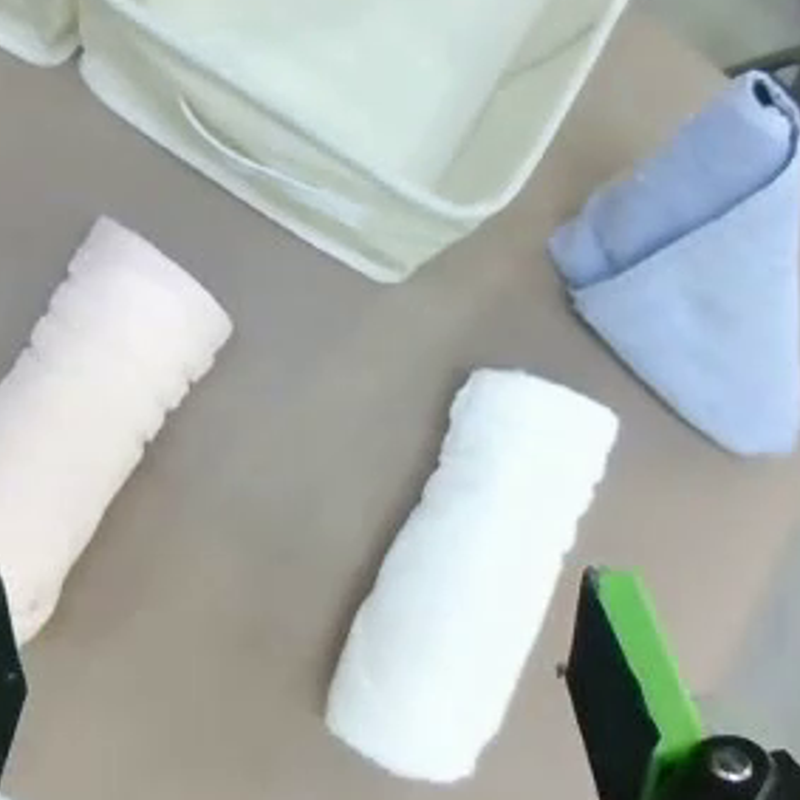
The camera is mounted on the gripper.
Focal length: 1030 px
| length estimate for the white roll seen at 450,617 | 21 cm |
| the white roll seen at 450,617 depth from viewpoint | 48 cm |
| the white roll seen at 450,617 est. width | 8 cm |
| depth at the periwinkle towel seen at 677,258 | 48 cm |
